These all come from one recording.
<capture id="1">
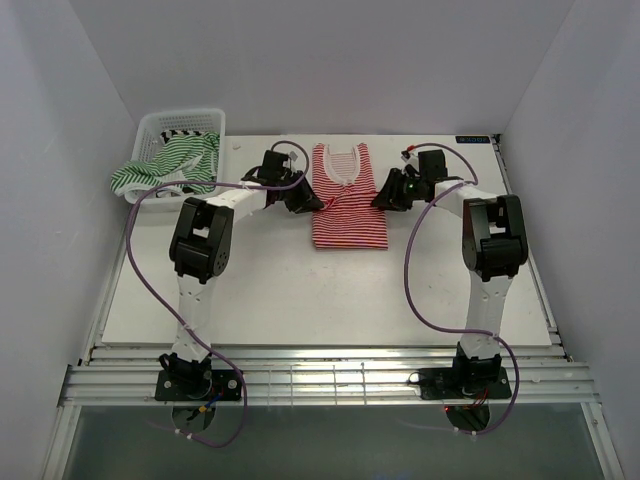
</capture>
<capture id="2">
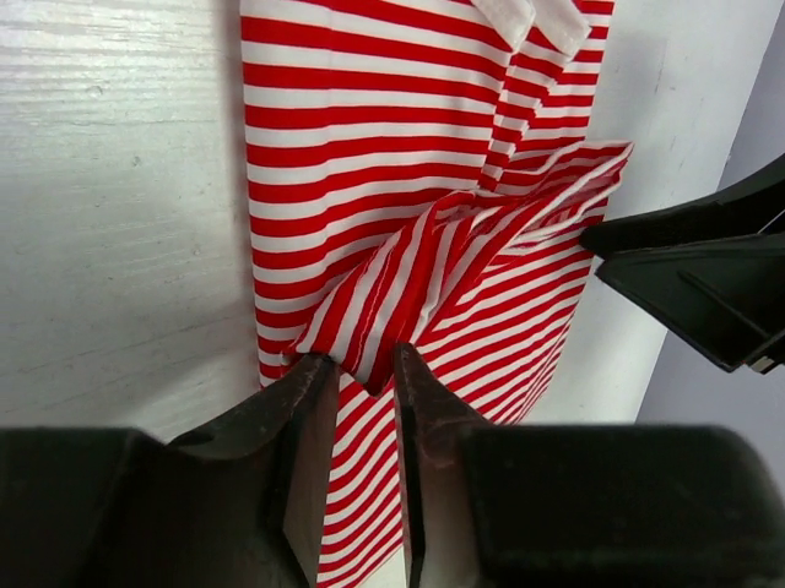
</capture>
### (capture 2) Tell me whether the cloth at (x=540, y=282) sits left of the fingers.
no

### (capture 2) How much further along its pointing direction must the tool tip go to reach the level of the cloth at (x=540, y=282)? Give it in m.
0.084 metres

